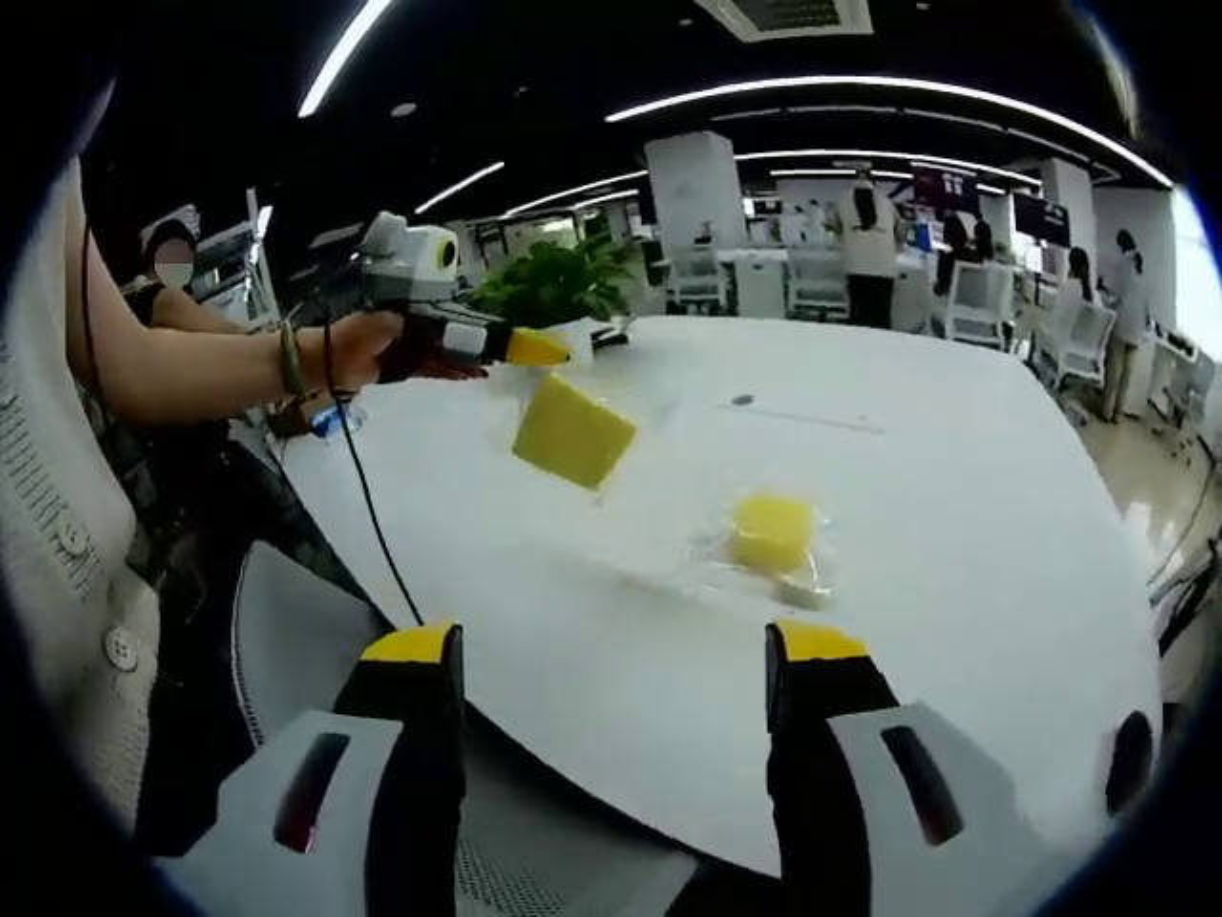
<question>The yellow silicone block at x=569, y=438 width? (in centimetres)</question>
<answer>8.5 centimeters</answer>
